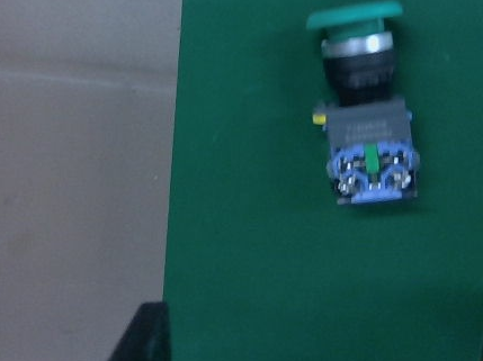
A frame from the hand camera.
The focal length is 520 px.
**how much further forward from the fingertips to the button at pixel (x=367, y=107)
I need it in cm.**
6.3 centimeters

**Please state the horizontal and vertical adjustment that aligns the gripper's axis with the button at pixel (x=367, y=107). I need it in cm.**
2.1 centimeters to the right and 6.0 centimeters up

